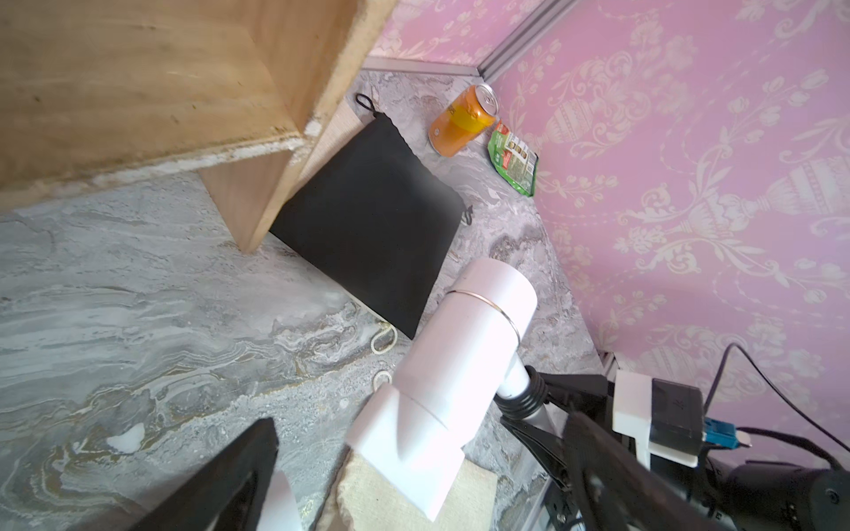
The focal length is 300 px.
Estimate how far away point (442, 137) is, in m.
0.499
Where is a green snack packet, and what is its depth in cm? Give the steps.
Position in the image: (511, 157)
Edge pixels: (491, 138), (535, 180)
Apparent span = sqrt((535 - 491)^2 + (180 - 138)^2) = 61 px
Real span: about 13.6 cm
Distance from the camera = focal length * real span / apparent span = 300 * 13.6 / 61 = 66.9 cm
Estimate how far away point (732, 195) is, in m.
0.522
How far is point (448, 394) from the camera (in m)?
0.182
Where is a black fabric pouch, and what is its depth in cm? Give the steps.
Position in the image: (370, 222)
Edge pixels: (321, 168), (443, 259)
Apparent span = sqrt((443 - 321)^2 + (259 - 168)^2) = 152 px
Real span: about 20.0 cm
Distance from the camera = focal length * real span / apparent span = 300 * 20.0 / 152 = 39.5 cm
